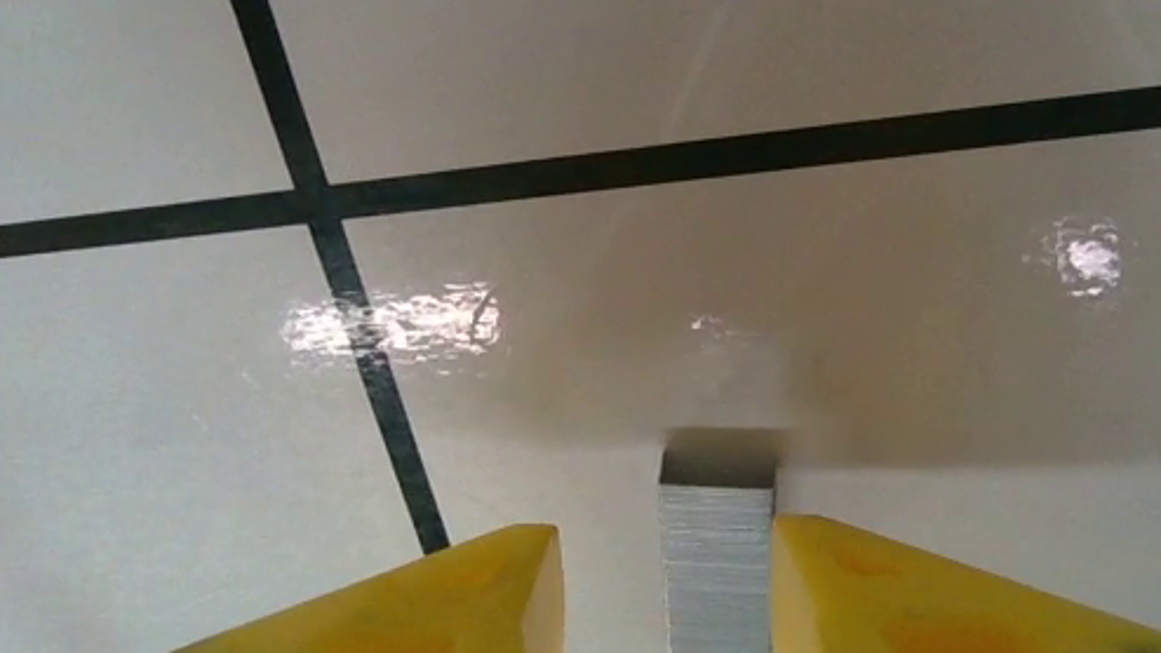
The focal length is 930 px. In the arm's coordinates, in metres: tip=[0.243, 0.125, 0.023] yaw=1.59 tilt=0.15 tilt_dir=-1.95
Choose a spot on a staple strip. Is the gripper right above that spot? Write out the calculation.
Staple strip: at (717, 555)
Spot straight below the gripper: (679, 478)
Gap right in the picture ≈ 0.005 m
Gap up in the picture ≈ -0.011 m
Picture right, in the arm's axes = (cos(yaw), sin(yaw)) = (cos(1.59), sin(1.59)) = (-0.019, 1.000)
Picture up, in the arm's axes = (-sin(yaw), cos(yaw)) = (-1.000, -0.019)
Move = gap right * picture right + gap up * picture up = 0.005 * (-0.019, 1.000) + (-0.011) * (-1.000, -0.019) = (0.011, 0.005) m
Target = tip + move = (0.243, 0.125) + (0.011, 0.005) = (0.254, 0.130) m
Length of the move = sqrt(0.011^2 + 0.005^2) = 0.012 m
Lined up (within 0.02 m)? 0.012 < 0.02, so yes
